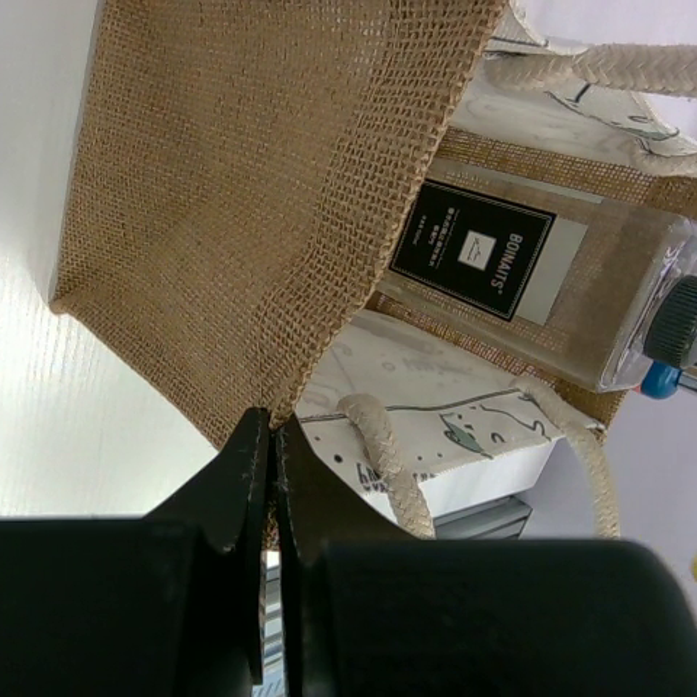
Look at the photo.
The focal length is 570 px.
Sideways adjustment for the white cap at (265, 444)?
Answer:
No white cap visible
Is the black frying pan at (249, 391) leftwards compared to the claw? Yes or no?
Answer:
Not in the image
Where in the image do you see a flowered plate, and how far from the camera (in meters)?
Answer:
No flowered plate in this image
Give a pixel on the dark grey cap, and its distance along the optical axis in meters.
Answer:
(683, 323), 0.211 m
